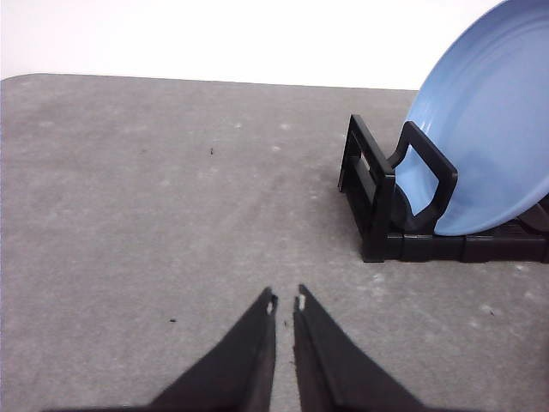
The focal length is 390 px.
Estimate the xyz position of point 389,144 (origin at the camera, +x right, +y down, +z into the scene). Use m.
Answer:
(0.135, -0.080, 0.509)

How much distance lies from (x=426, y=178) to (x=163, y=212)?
0.785ft

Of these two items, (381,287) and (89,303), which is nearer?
(89,303)

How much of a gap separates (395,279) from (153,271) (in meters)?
0.181

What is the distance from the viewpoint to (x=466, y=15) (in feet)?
2.127

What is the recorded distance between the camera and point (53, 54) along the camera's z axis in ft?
2.142

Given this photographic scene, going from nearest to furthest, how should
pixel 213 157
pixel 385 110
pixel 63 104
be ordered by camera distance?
pixel 213 157, pixel 63 104, pixel 385 110

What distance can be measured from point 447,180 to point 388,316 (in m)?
0.110

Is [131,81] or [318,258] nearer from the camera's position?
[318,258]

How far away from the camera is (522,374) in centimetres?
23.5

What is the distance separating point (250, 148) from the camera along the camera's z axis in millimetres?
473

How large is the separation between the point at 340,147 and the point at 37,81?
1.651 feet

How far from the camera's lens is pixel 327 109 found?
23.91 inches

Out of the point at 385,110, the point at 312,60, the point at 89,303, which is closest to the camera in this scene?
the point at 89,303

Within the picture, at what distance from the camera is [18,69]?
26.08 inches

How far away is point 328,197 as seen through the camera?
0.390 meters

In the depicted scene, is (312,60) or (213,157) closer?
(213,157)

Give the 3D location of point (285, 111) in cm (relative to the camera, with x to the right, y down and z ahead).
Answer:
(-0.1, -14.3, 59.1)

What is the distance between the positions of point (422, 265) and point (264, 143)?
0.830 feet

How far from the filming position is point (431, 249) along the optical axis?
31.3 cm

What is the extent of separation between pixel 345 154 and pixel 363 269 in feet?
0.449

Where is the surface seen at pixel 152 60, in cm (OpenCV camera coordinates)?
(-22.7, -24.7, 66.6)

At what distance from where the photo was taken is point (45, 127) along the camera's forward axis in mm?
481
